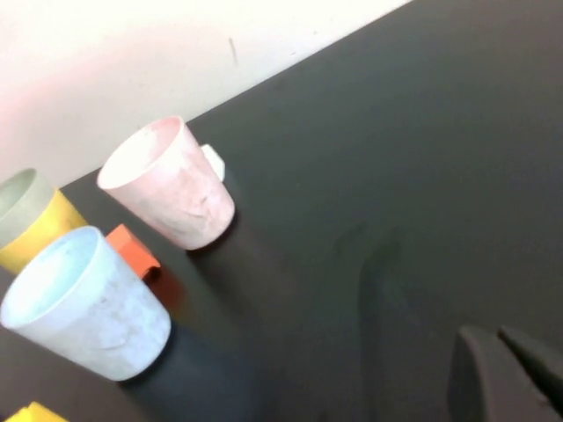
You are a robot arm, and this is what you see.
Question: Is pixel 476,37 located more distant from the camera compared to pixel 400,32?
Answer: No.

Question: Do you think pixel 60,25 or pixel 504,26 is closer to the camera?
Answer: Pixel 504,26.

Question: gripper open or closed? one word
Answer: Closed

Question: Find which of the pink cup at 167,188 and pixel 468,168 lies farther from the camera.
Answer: The pink cup at 167,188.

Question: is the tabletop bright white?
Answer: No, the tabletop is dark, close to black.

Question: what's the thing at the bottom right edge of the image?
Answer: It looks like part of the gripper, dark grey and black.

